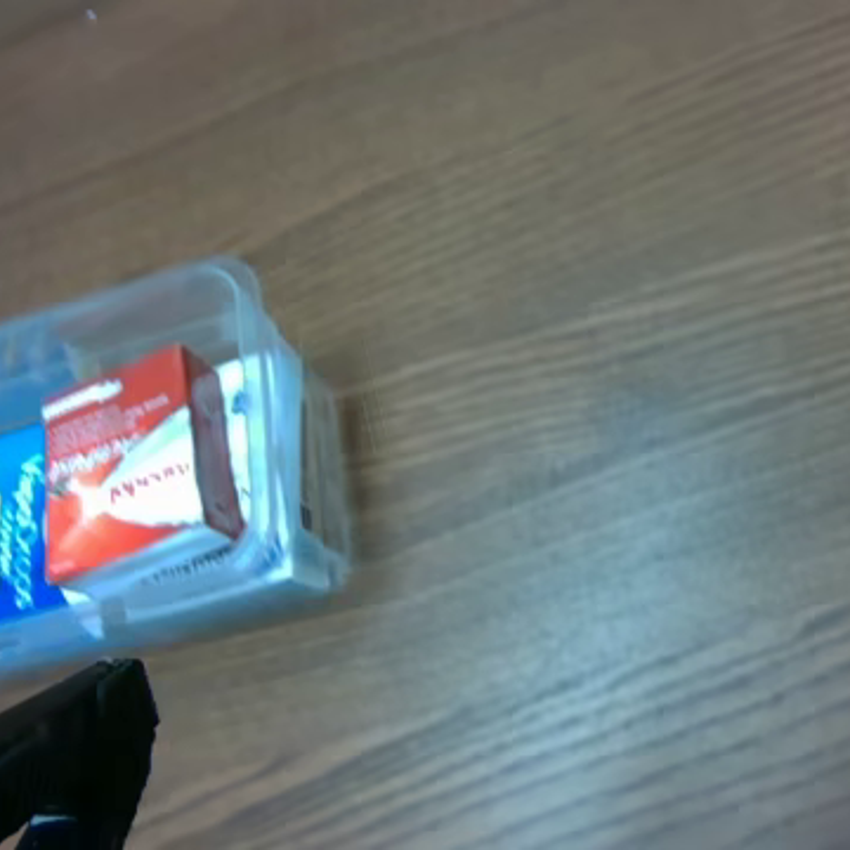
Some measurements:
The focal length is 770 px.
The real width of the red box at pixel (142, 499) is roughly 73 millimeters.
The red box at pixel (142, 499) is at a depth of 304 millimeters.
